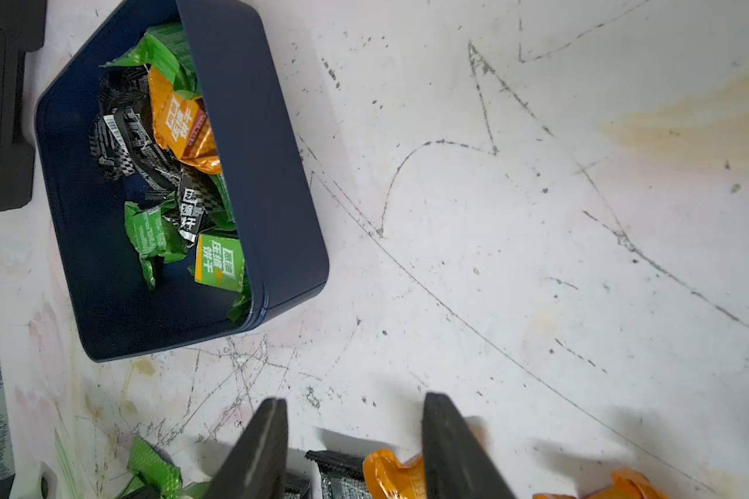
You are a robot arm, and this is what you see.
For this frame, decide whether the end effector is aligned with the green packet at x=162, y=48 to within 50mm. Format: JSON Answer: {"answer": false}
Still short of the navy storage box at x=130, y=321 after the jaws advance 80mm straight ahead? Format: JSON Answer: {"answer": true}
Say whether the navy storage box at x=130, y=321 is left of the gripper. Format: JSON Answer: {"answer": true}
